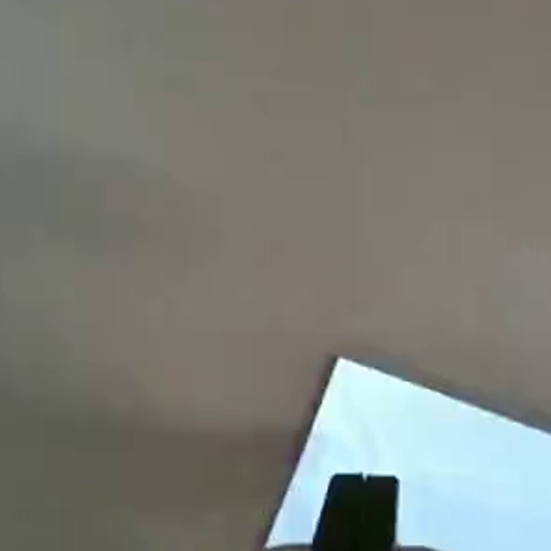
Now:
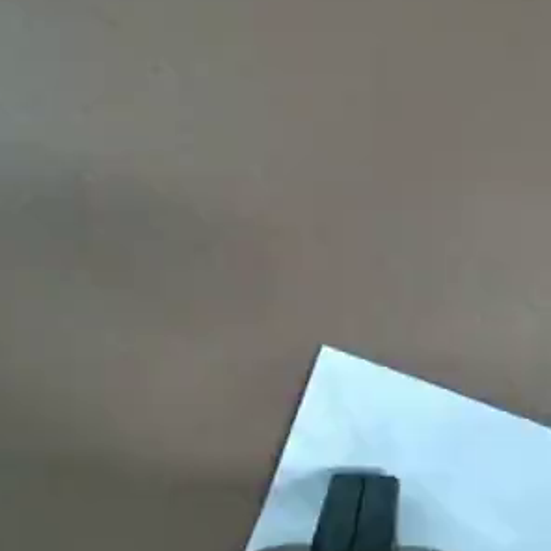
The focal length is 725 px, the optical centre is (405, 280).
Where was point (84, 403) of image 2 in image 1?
[144, 401]
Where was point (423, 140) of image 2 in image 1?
[432, 182]
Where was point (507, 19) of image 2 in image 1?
[505, 79]
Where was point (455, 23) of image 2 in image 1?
[461, 81]
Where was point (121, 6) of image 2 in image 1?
[177, 64]
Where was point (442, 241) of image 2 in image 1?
[446, 268]
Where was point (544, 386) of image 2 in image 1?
[529, 390]
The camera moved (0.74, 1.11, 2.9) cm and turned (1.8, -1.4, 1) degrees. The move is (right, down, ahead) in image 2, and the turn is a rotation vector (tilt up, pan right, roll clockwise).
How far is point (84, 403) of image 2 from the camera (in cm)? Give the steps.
Match in image 1: (144, 401)
Lens distortion: small
Corrected for the turn = (144, 401) rotated by (-1.8, 1.4, -1) degrees = (165, 428)
Parallax in x = 165 - 84 = 81 px
Pixels from centre = 165 - 405 = -240 px
Depth = (focal length * move right - pixels from centre * move ahead) / parallax = (725 * 0.74 - (-240) * 2.9) / 81 = (536.5 - (-696)) / 81 = 1232.5 / 81 = 15.2 cm
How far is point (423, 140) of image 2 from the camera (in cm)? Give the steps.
Match in image 1: (432, 182)
Lens distortion: small
Corrected for the turn = (432, 182) rotated by (-1.8, 1.4, -1) degrees = (448, 204)
Parallax in y = 204 - 140 = 64 px
Pixels from centre = 204 - 280 = -76 px
Depth = (focal length * move down - pixels from centre * move ahead) / parallax = (725 * 1.11 - (-76) * 2.9) / 64 = (804.75 - (-220.4)) / 64 = 1025.15 / 64 = 16.0 cm
